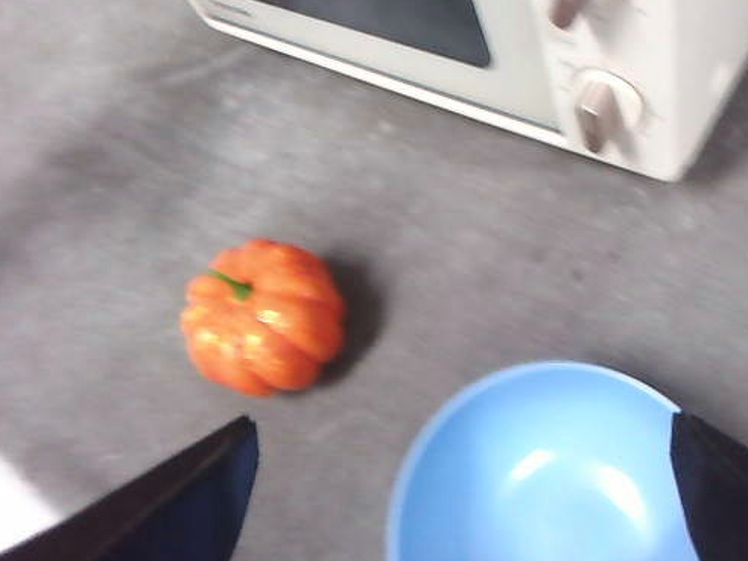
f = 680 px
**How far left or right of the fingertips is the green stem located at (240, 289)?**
4.5 in to the left

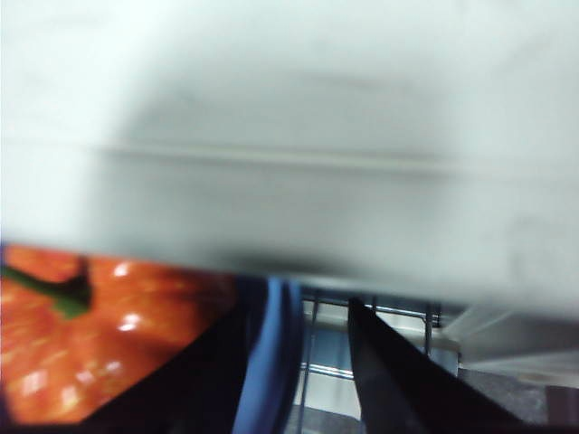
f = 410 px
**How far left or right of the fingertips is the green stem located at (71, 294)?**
2.4 in to the left

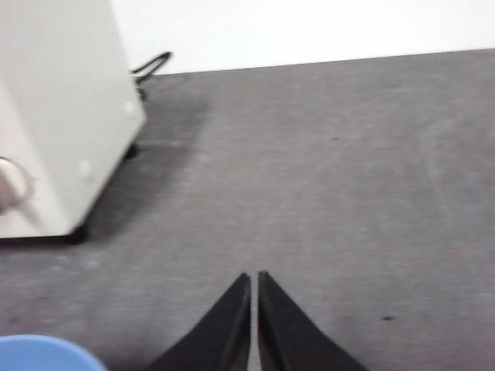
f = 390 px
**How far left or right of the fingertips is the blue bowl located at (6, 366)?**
4.8 in to the left

